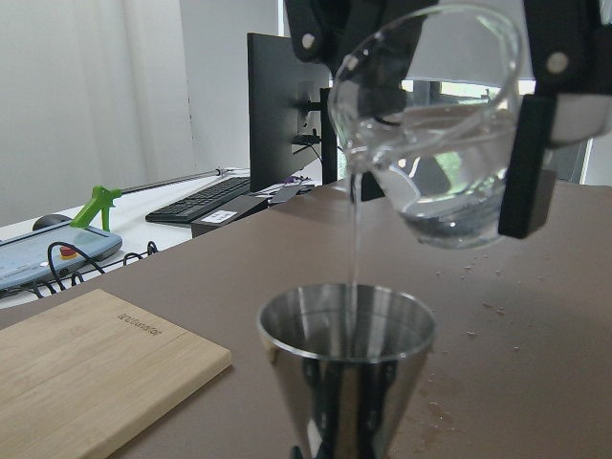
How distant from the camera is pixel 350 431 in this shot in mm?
221

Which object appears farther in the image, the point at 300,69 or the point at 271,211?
the point at 300,69

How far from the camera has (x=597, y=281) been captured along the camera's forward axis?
618 millimetres

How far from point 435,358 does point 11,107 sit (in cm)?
252.2

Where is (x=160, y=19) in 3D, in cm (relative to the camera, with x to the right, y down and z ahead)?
(-72.7, -105.6, 220.6)

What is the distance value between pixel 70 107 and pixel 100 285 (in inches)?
88.66

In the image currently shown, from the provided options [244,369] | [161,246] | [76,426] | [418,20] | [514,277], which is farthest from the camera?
[161,246]

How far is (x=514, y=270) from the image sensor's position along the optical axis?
2.158 feet

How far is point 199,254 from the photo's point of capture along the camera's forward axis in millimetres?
723

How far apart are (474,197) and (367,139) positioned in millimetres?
37

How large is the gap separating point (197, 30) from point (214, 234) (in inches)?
70.81

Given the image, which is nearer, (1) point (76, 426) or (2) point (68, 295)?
(1) point (76, 426)

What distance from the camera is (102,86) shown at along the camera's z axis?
8.063 ft

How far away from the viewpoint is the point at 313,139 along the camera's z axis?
1.173 meters

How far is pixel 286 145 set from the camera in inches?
41.58

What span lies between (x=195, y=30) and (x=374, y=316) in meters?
2.340

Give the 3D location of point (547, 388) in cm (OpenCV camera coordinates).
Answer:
(22.7, 14.7, 41.7)

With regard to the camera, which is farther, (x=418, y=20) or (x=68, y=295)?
(x=68, y=295)

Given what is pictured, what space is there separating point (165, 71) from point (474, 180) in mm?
2435

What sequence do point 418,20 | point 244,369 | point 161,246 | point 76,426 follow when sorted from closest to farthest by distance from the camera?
point 418,20, point 76,426, point 244,369, point 161,246

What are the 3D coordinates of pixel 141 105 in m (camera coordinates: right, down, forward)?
(-0.912, -0.697, 2.451)

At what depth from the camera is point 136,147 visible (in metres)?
2.563

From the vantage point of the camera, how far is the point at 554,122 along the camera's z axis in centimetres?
11.7
